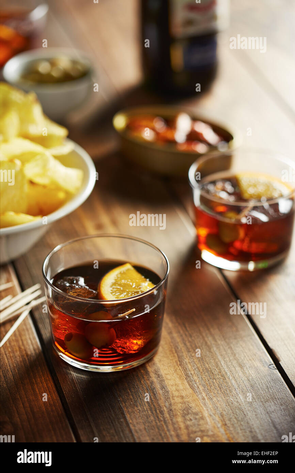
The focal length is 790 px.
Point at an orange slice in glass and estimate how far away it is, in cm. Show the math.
Pixel: (122, 283)
Edge pixels: (97, 288), (148, 279)
Span in the image = √((148 − 97)² + (288 − 279)²) = 52 px
Actual span ≈ 3.6 cm
Distance from the camera = focal length × actual span / span in the image = 790 × 3.6 / 52 = 54.7 cm
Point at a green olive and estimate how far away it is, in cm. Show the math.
Pixel: (99, 334)
Edge pixels: (86, 328), (114, 341)
Span in the image = √((114 − 86)² + (341 − 328)²) = 31 px
Actual span ≈ 2.1 cm
Distance from the camera = focal length × actual span / span in the image = 790 × 2.1 / 31 = 53.5 cm
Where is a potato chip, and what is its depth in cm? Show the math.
Pixel: (53, 173)
Edge pixels: (25, 163), (81, 183)
Span in the image = √((81 − 25)² + (183 − 163)²) = 59 px
Actual span ≈ 4.7 cm
Distance from the camera = focal length × actual span / span in the image = 790 × 4.7 / 59 = 62.9 cm
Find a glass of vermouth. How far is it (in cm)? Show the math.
Pixel: (106, 300)
Edge pixels: (105, 371), (106, 234)
Span in the image = √((106 − 105)² + (371 − 234)²) = 137 px
Actual span ≈ 9.5 cm
Distance from the camera = focal length × actual span / span in the image = 790 × 9.5 / 137 = 54.8 cm
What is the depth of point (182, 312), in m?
0.607
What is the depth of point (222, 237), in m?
0.638
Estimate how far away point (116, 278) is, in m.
0.560
